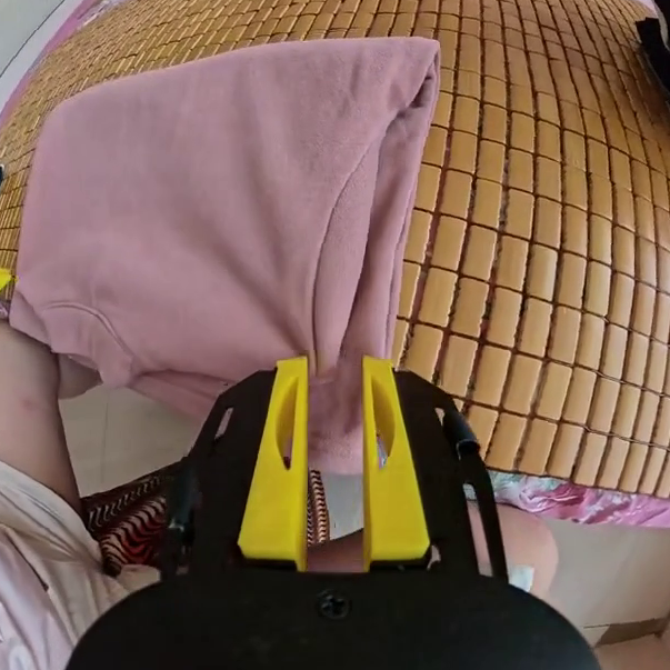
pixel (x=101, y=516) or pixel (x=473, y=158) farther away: pixel (x=101, y=516)
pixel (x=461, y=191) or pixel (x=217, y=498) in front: pixel (x=217, y=498)
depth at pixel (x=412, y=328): 21.6 cm
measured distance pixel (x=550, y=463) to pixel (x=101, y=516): 53.6 cm
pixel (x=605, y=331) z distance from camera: 18.4 cm
